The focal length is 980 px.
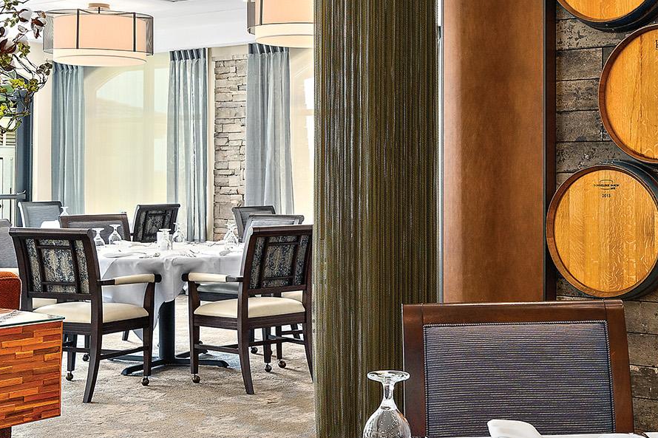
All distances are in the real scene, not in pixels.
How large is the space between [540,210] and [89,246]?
2801mm

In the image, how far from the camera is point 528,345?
2.08 meters

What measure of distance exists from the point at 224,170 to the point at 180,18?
174 cm

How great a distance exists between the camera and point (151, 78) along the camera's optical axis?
11343mm

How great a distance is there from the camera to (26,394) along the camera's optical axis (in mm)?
2352

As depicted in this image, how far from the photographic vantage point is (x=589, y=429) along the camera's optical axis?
2.03m

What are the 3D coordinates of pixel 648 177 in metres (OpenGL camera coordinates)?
(1.10, 0.14, -3.27)

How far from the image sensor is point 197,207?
1076 cm

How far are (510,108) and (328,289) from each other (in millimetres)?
966

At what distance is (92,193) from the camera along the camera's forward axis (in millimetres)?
11712

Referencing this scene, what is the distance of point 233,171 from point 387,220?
731 centimetres

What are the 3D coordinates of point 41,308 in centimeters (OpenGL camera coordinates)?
(-204, -64, -751)

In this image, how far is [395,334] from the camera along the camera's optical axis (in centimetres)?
345

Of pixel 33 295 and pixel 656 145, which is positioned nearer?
pixel 656 145

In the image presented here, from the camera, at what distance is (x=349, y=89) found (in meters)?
3.40

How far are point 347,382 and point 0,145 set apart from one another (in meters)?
8.89

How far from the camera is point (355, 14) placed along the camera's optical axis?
11.1 ft

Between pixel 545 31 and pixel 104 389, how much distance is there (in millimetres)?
3458

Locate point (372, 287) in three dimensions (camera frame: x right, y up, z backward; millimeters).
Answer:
(158, -237, -3421)
